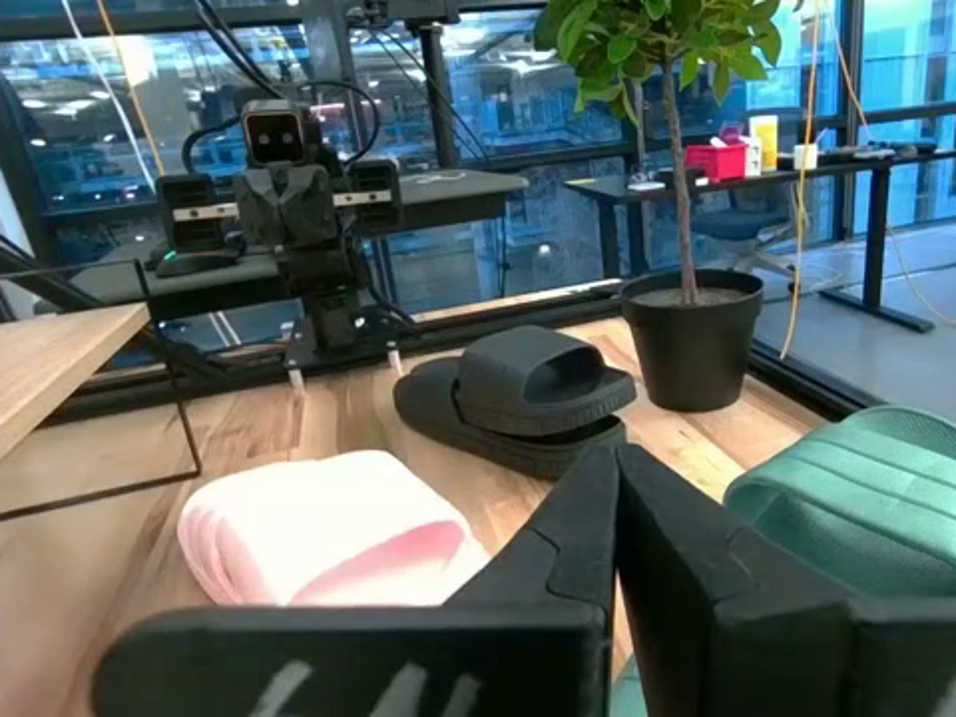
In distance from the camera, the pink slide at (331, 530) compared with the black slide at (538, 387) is closer.
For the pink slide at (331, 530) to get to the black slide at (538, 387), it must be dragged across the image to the right.
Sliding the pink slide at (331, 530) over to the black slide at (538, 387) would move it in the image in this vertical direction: up.
